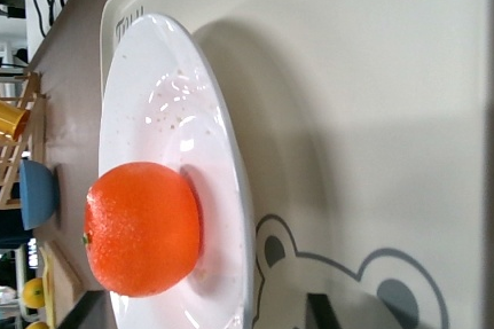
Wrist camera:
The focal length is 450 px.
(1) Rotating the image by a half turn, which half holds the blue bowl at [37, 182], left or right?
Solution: Right
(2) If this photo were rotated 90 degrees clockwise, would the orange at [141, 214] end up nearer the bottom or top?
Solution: Top
